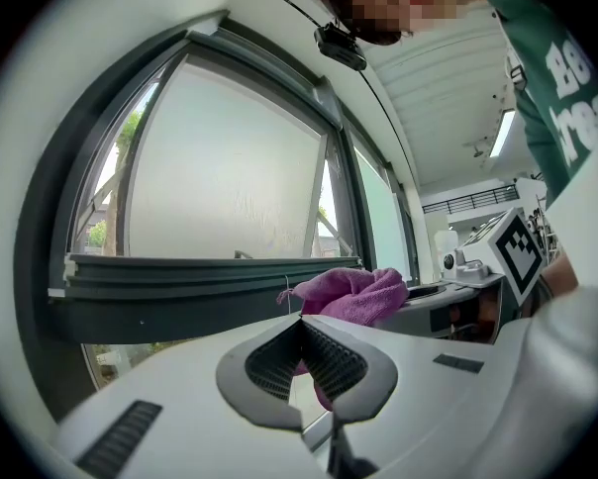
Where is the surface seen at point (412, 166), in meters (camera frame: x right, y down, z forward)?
(2.052, -1.337, 2.199)

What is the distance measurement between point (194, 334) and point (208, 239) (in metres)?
0.34

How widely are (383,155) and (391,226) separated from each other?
1.16m

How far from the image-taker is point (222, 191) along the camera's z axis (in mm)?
478

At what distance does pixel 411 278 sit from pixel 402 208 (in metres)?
1.00

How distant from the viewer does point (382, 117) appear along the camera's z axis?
1.23 meters

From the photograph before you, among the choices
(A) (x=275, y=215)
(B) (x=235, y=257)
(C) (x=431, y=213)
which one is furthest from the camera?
(C) (x=431, y=213)

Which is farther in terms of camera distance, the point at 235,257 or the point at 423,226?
the point at 423,226

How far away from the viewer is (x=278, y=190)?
63.3 centimetres

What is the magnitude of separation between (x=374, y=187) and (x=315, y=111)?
0.93 m

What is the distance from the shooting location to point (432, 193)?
9.673 ft

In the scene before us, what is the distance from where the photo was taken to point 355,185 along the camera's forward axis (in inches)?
25.65

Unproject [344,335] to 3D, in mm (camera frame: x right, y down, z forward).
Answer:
(25, 53, 72)

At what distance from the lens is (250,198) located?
0.55m

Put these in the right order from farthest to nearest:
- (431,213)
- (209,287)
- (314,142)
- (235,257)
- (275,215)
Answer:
(431,213) → (314,142) → (275,215) → (235,257) → (209,287)

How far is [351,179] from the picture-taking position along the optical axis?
66.2 centimetres

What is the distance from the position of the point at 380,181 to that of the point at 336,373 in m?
1.80

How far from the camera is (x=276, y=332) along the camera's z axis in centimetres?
8.1

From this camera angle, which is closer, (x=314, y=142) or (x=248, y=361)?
(x=248, y=361)

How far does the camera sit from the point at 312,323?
0.299ft

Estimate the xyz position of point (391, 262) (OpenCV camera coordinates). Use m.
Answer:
(0.894, 0.221, 1.305)

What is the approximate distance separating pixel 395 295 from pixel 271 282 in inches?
9.26

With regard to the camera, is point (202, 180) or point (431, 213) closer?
point (202, 180)
